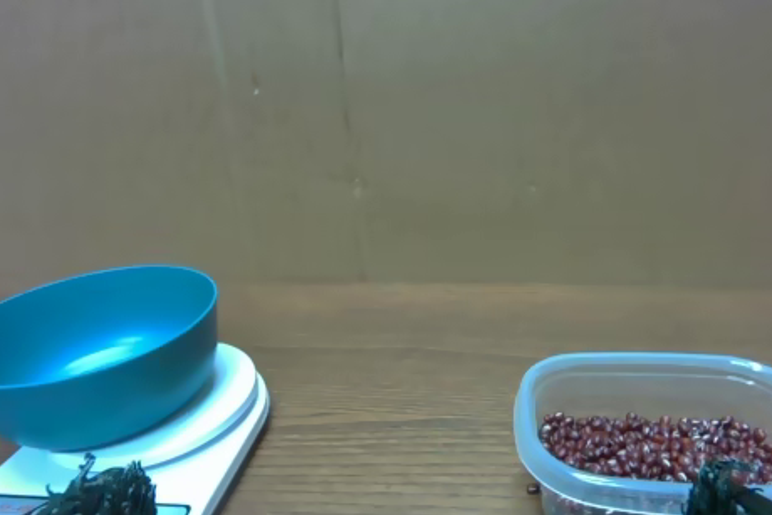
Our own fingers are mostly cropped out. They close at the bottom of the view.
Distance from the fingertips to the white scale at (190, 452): 300 mm.
